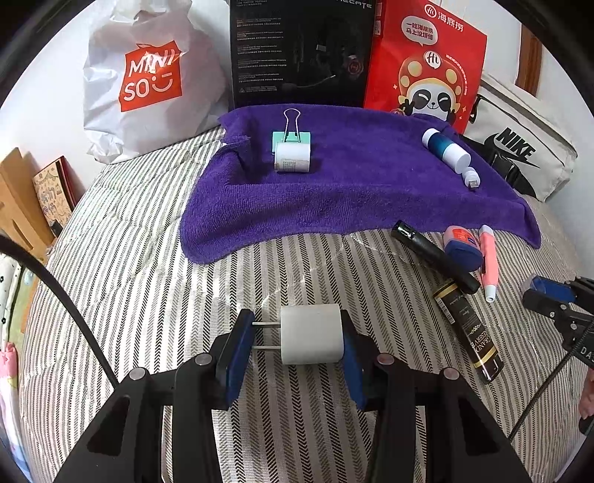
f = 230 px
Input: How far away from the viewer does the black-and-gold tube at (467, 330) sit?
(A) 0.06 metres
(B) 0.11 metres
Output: (B)
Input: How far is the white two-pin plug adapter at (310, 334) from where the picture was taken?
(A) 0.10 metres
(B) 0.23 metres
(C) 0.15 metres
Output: (A)
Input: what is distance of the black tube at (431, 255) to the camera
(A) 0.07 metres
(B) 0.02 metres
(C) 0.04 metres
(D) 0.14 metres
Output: (D)
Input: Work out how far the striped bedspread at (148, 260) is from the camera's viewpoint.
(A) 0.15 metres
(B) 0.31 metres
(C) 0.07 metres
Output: (A)
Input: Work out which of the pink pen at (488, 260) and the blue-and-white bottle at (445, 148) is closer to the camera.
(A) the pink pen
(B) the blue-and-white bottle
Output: (A)
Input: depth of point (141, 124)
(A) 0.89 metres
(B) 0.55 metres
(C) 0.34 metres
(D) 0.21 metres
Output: (D)
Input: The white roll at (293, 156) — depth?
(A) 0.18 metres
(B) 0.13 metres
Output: (A)
